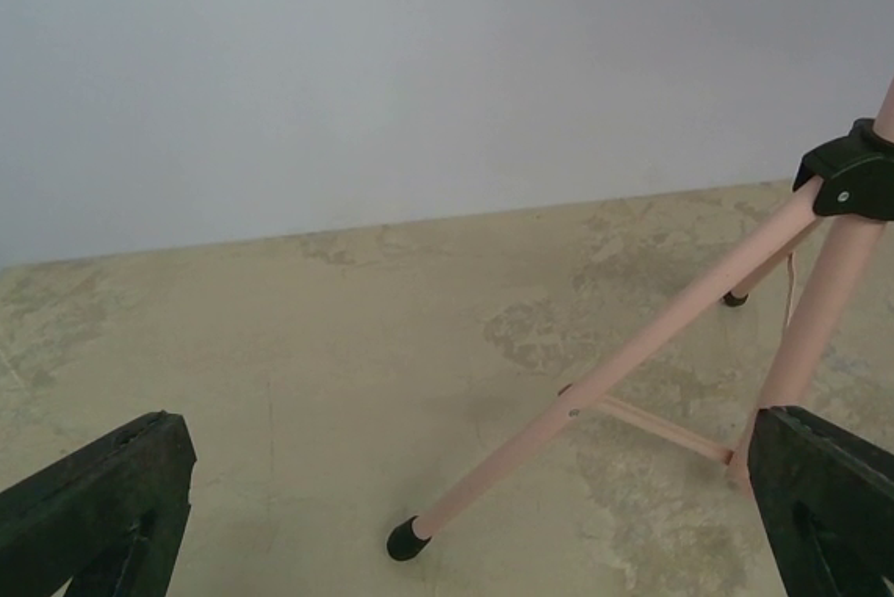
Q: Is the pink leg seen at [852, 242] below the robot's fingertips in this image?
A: no
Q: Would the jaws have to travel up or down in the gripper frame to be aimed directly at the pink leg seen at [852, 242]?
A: down
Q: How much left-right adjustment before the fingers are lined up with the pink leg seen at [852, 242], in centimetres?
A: right 16.1 cm
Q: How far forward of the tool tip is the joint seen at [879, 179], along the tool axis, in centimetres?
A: 14.4 cm
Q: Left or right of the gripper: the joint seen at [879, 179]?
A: right
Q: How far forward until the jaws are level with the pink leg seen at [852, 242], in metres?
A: 0.157 m
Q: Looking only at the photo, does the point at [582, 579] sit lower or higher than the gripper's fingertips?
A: lower
